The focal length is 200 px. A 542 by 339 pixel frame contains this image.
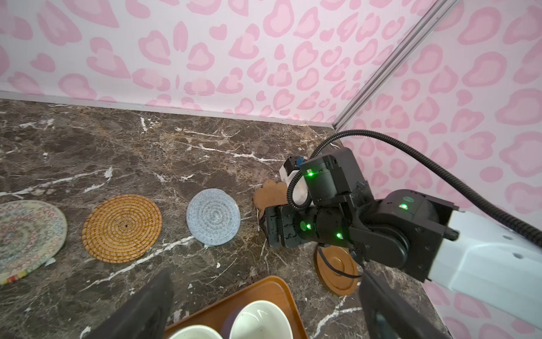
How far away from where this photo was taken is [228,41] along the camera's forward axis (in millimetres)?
430

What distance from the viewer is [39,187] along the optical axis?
0.30 metres

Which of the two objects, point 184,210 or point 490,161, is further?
point 490,161

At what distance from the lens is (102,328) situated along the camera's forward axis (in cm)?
6.0

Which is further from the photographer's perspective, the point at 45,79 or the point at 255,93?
the point at 255,93

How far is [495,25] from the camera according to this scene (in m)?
0.46

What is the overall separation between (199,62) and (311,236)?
0.42 m

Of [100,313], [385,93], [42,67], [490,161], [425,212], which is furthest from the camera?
[385,93]

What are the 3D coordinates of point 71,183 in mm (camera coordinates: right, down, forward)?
(-332, 21, 316)

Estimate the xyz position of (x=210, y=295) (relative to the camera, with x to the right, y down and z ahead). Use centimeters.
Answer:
(-10.0, 19.2, 32.1)

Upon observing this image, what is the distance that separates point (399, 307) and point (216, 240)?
1.100 feet

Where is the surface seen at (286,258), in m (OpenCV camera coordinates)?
(0.031, 0.172, 0.410)

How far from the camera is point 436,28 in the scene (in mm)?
541

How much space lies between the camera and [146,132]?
42.2 cm

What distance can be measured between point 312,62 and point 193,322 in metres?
0.59

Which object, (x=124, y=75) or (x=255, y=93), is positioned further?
(x=255, y=93)

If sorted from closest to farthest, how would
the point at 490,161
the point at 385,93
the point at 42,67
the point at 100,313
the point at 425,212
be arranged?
the point at 425,212 → the point at 100,313 → the point at 42,67 → the point at 490,161 → the point at 385,93

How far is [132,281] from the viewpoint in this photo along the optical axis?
287mm

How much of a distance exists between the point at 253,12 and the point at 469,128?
0.57m

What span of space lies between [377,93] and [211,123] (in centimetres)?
56.4

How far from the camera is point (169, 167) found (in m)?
0.40

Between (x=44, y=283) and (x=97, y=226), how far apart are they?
0.262 feet

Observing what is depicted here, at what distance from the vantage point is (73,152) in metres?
0.34
